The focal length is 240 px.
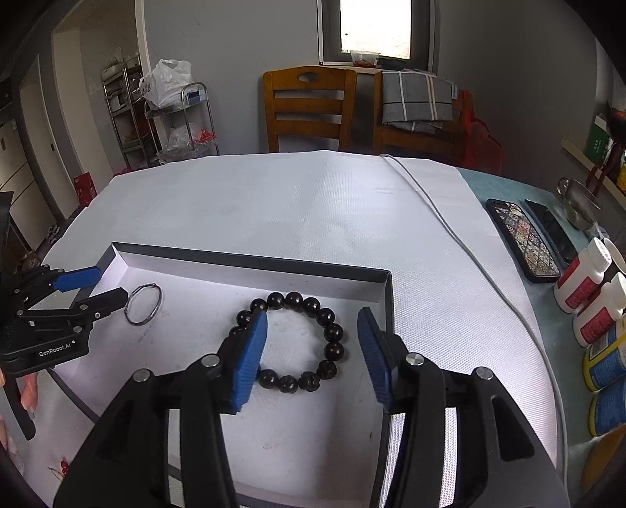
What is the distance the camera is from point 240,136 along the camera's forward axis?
3.568ft

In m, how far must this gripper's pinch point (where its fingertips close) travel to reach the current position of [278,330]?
0.062

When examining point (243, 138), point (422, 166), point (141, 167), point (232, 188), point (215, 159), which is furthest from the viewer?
point (141, 167)

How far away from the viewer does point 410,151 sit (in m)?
0.880

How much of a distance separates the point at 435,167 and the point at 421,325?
0.320 metres

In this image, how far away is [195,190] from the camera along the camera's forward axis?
34.6 cm

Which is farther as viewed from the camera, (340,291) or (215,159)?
(215,159)

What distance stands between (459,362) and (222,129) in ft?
4.220

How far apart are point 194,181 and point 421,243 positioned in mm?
365

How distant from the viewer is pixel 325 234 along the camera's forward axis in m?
0.259

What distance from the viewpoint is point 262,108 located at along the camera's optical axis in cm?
98.5

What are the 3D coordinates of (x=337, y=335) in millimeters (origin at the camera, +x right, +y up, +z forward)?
(19, -56, 165)

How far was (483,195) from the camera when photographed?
31.3 cm

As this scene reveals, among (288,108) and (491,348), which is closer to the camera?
(491,348)

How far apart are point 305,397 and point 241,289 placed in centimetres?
11.0

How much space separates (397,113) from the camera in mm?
773

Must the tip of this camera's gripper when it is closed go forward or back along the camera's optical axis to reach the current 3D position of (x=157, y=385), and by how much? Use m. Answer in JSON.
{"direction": "back", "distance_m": 0.067}

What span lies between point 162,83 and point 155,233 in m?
0.890

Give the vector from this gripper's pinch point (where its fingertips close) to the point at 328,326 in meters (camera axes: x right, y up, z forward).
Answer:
(0.013, -0.015, 0.043)

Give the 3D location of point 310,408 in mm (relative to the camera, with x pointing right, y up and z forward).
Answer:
(1, -103, 140)

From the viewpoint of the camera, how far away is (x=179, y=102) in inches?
29.98

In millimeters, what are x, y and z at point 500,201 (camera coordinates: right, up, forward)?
(305, 88, 288)

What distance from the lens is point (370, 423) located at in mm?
130

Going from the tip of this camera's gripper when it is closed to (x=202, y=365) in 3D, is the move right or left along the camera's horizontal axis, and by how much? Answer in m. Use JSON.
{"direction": "left", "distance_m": 0.038}

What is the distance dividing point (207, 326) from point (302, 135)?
993 millimetres

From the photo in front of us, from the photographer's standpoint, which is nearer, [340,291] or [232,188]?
[340,291]

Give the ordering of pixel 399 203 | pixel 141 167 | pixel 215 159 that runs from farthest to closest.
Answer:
pixel 141 167 > pixel 215 159 > pixel 399 203
